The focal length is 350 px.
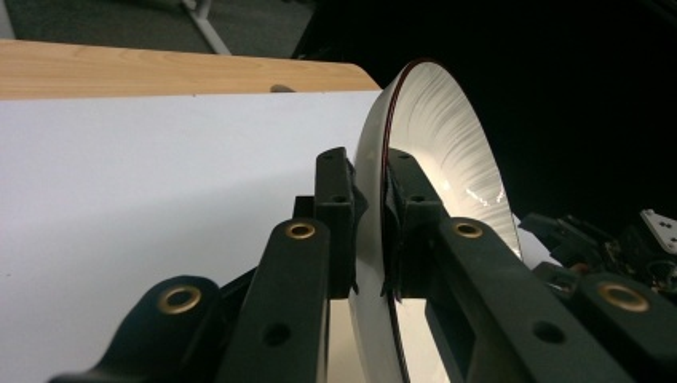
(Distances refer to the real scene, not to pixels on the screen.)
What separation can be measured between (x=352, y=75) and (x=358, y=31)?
25.45 inches

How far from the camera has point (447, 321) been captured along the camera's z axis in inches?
2.89

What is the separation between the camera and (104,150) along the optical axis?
0.884 ft

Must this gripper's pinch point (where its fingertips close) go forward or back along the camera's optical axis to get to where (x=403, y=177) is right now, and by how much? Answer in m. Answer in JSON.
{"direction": "back", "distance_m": 0.018}

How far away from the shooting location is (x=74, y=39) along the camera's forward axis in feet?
4.095

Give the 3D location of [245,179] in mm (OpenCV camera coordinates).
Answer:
(-86, -11, 323)

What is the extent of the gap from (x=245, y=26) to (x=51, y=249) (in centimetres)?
197.7

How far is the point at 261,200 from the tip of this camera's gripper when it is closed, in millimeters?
220

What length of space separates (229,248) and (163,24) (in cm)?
169.9

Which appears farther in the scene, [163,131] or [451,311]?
[163,131]

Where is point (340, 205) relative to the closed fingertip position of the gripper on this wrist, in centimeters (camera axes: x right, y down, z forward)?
(-1.0, -0.3, -3.0)

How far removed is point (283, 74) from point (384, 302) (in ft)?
1.597

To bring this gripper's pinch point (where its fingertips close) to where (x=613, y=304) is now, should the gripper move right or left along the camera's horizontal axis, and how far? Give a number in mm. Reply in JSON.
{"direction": "right", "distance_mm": 36}

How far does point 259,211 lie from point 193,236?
2.51 inches

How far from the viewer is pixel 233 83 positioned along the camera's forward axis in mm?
443

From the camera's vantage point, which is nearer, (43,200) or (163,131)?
(43,200)

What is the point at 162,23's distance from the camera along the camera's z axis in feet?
5.189

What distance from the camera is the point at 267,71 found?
502 millimetres

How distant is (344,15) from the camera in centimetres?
123.9

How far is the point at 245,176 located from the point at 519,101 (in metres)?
0.749

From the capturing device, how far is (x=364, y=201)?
96mm

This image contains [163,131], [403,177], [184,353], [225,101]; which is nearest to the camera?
[184,353]

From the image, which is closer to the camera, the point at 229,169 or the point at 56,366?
the point at 56,366

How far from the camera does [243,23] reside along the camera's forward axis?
1.930 m

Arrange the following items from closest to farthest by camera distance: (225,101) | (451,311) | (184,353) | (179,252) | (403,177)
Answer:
1. (184,353)
2. (451,311)
3. (403,177)
4. (179,252)
5. (225,101)

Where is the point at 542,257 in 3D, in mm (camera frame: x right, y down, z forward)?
(303, 99, 507)

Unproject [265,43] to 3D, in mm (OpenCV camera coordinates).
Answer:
(-391, -809, 1896)
